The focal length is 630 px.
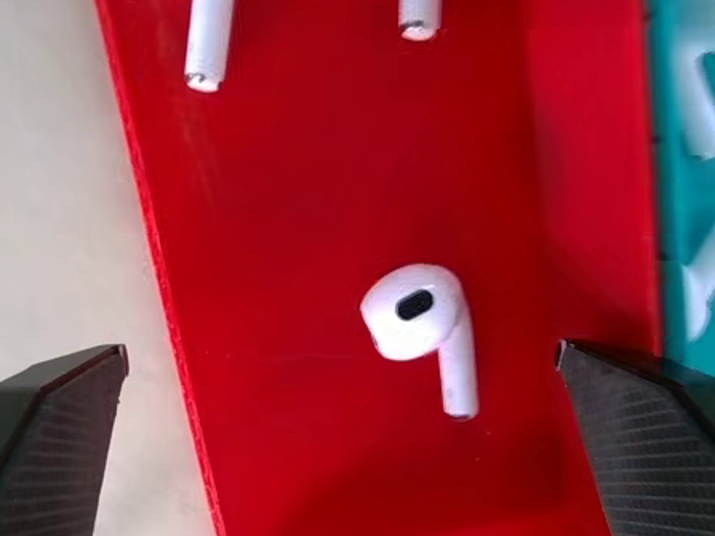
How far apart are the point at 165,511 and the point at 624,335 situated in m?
0.099

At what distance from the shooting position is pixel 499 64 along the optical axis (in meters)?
0.136

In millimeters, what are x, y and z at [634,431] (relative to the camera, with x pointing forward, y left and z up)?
(83, -36, -21)

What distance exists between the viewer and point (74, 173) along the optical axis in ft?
0.404

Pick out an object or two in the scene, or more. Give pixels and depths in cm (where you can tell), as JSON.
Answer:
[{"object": "tiny earbud", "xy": [421, 325], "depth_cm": 12.3}, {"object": "red tray", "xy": [338, 453]}]

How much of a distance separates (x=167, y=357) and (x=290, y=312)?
0.092 feet

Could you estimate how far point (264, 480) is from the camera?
13.7 cm

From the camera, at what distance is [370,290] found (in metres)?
0.133

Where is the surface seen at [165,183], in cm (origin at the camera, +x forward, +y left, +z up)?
(12.8, 3.9, 1.7)

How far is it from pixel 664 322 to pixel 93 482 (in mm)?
86

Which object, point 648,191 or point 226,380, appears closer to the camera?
point 648,191

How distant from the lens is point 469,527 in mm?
144

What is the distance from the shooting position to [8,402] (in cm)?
6.9

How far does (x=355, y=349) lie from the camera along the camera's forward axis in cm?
13.7

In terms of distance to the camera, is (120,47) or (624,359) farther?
(120,47)

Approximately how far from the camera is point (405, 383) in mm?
139

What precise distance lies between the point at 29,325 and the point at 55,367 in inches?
1.97

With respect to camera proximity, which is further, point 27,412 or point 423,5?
point 423,5
